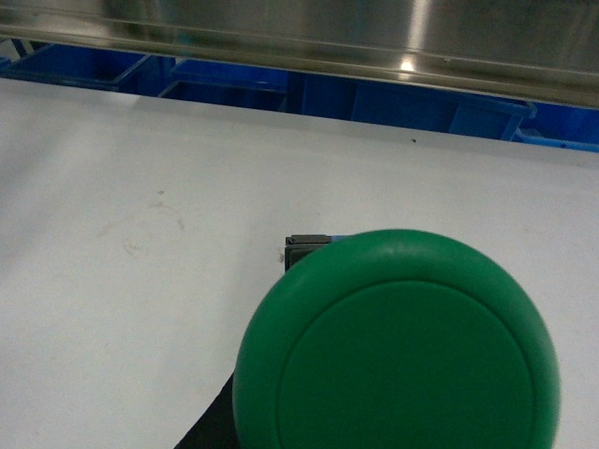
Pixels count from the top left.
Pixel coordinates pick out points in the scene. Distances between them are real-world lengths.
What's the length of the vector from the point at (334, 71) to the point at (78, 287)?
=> Straight line: 0.333 metres.
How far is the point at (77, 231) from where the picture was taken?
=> About 0.390 metres from the camera.
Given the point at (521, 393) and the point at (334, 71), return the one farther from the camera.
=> That would be the point at (334, 71).
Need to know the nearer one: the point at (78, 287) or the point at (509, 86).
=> I'd say the point at (78, 287).
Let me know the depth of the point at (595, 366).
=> The point at (595, 366) sits about 0.313 metres away.
